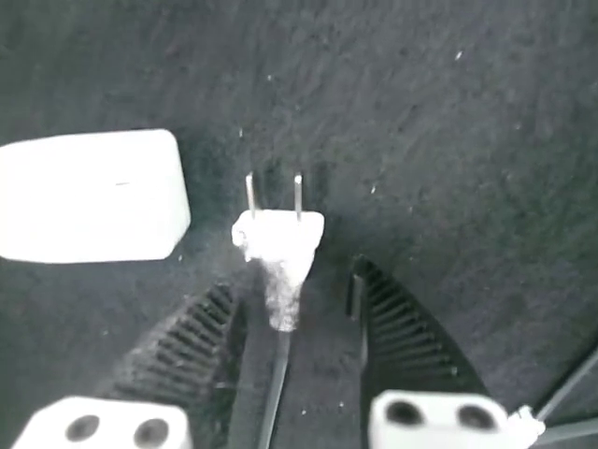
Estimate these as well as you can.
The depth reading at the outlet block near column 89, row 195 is 10 centimeters.
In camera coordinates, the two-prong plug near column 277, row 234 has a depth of 12 centimeters.
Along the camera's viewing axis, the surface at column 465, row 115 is 11 centimeters out.
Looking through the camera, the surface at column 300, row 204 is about 12 centimeters away.
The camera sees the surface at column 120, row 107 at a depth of 11 centimeters.
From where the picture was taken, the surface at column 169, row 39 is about 10 centimeters away.
